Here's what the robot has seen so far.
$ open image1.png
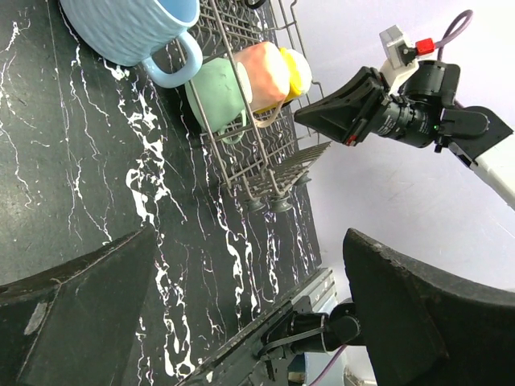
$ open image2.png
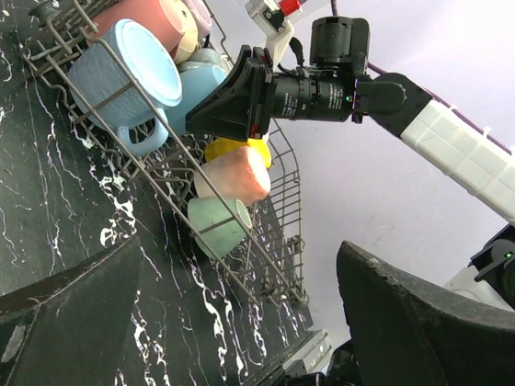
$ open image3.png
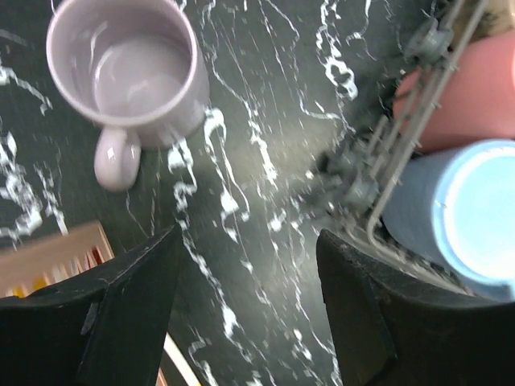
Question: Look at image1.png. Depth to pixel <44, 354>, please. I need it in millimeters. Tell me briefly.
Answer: Pixel <44, 354> lies at roughly 71 mm from the camera.

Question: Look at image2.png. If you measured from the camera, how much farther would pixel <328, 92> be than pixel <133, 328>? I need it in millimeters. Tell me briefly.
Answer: Relative to the camera, pixel <328, 92> is deeper than pixel <133, 328> by 80 mm.

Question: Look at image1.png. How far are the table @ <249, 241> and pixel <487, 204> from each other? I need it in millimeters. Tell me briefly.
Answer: Straight-line distance, the table @ <249, 241> to pixel <487, 204>: 514 mm.

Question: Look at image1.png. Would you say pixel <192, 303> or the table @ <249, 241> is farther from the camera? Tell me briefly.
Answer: Of pixel <192, 303> and the table @ <249, 241>, the one sitting further away is the table @ <249, 241>.

